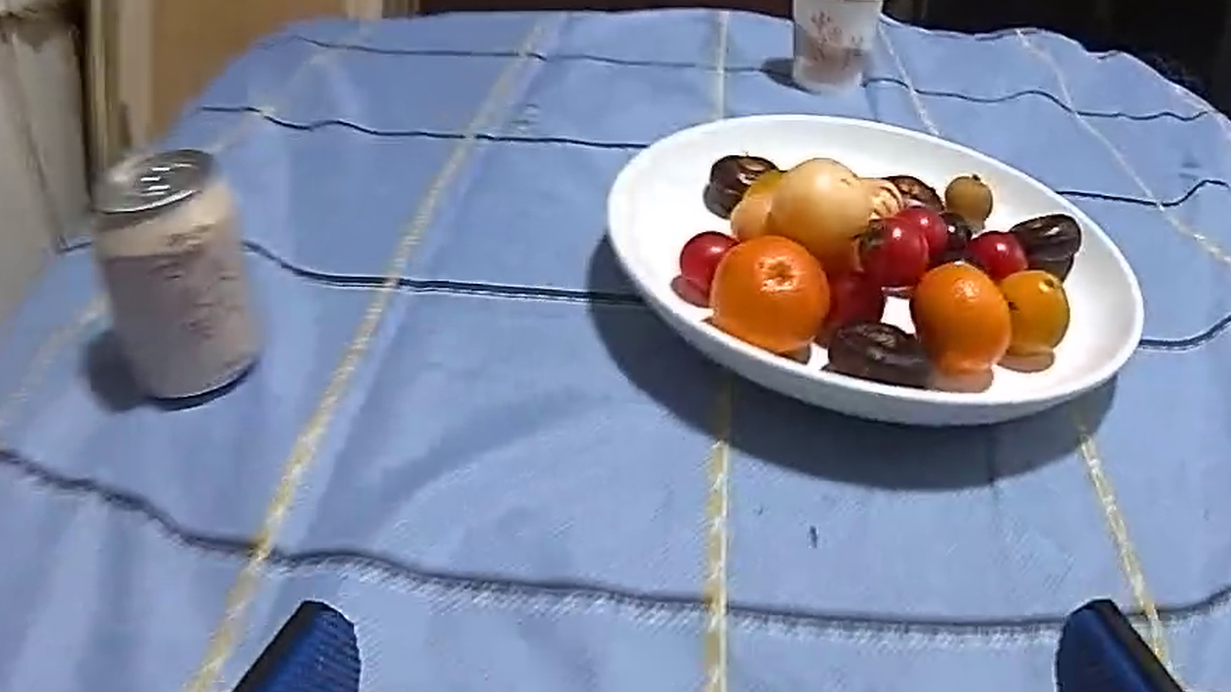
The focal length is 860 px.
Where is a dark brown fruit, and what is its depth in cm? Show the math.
Location: (869, 351)
Opposite edges: (828, 343), (929, 361)
Span in the image = sqrt((929 - 828)^2 + (361 - 343)^2) = 103 px
Actual span: about 4.0 cm
Depth = focal length * actual span / span in the image = 860 * 4.0 / 103 = 33.4 cm
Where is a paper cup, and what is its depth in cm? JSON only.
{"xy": [838, 10], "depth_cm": 57.6}
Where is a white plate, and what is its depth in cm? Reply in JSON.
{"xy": [659, 206], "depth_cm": 41.8}
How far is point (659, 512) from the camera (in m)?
0.297
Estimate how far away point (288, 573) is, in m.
0.256
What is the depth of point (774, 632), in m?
0.262
